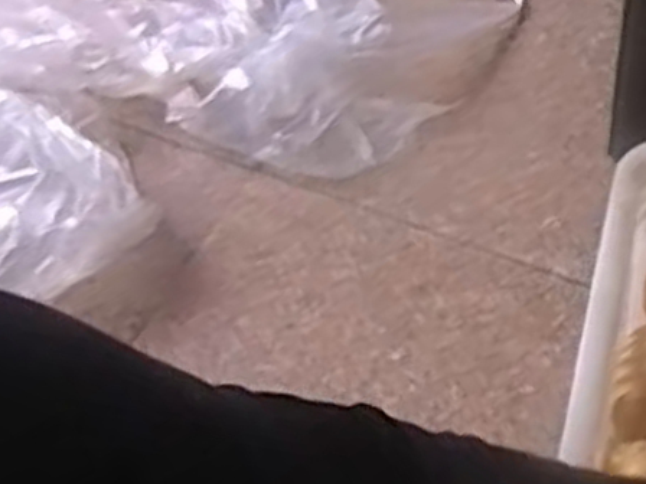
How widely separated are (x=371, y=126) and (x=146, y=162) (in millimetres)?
239

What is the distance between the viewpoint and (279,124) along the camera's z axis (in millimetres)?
1120

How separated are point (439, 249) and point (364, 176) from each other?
0.125m

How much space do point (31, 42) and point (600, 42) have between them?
60.4cm

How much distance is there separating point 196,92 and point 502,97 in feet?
1.067

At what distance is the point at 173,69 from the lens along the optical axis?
1163 millimetres

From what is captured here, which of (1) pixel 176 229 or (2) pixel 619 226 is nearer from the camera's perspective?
(2) pixel 619 226

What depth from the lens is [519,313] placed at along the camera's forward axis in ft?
3.258

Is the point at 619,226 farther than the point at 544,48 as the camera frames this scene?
No

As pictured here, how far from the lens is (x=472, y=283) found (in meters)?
1.025

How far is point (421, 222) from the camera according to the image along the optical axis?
3.539 ft

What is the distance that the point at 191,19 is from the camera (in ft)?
3.981

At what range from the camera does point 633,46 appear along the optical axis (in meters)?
0.944

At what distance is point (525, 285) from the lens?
1.009 metres

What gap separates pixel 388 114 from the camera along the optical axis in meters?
1.151

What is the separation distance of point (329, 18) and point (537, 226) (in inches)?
12.94

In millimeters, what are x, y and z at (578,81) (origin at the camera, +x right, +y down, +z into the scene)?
(279, -176, 1147)

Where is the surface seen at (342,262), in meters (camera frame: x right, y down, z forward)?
(0.021, 0.019, 1.060)

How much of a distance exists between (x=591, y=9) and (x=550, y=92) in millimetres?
127

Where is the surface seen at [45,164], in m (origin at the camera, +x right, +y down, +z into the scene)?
(-0.254, -0.074, 1.054)
